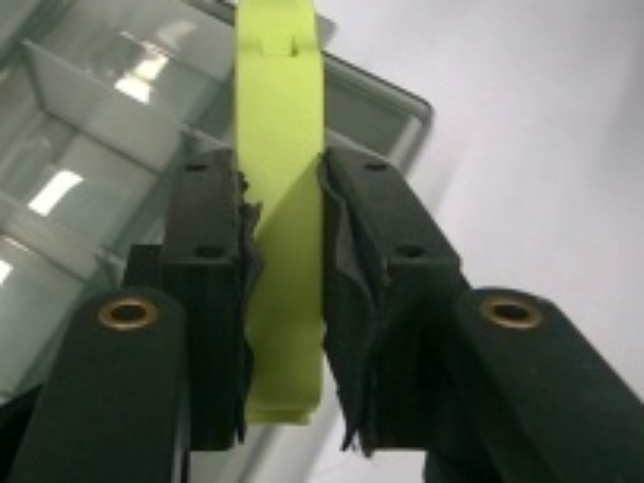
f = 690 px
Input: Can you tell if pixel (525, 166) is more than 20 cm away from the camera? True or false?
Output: True
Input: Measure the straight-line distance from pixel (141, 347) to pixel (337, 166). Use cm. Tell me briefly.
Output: Around 4.2 cm.
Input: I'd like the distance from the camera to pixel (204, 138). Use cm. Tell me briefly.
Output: About 21.3 cm.
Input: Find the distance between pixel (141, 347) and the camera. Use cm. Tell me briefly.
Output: Approximately 6.2 cm.
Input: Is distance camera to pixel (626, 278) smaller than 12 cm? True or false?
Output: False
